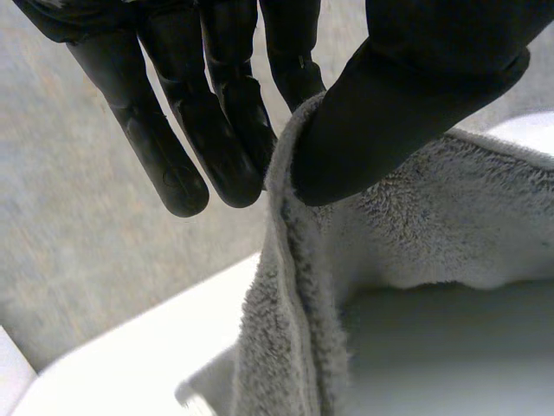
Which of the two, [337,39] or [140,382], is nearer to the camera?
[140,382]

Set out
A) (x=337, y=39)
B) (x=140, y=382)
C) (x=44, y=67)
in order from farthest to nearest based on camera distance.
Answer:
(x=337, y=39)
(x=44, y=67)
(x=140, y=382)

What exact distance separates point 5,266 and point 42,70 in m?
0.346

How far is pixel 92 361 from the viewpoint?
22.40 inches

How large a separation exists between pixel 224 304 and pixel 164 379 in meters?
0.153

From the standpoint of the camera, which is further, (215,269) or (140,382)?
(215,269)

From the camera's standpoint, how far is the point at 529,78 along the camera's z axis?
35.10 inches

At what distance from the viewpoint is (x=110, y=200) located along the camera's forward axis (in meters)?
0.628

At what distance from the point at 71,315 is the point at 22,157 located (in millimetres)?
299

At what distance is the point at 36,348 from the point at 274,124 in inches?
24.50

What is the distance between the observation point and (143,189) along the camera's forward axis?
2.110 ft

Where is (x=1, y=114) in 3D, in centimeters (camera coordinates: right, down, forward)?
(-46.3, -16.1, 56.4)

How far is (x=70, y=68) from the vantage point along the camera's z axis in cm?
58.5

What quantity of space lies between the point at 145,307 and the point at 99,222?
188 millimetres

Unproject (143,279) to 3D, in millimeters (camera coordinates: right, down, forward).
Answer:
(-263, 134, 663)

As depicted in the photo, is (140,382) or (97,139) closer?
(140,382)

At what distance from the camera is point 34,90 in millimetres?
573

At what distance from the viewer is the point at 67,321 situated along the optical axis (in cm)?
63.2

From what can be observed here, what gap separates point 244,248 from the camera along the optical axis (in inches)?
28.18

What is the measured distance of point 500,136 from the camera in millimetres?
789

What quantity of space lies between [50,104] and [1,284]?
32.8 cm

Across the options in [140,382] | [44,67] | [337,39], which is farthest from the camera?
[337,39]

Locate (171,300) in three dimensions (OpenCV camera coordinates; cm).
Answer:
(-21.0, 17.7, 67.2)
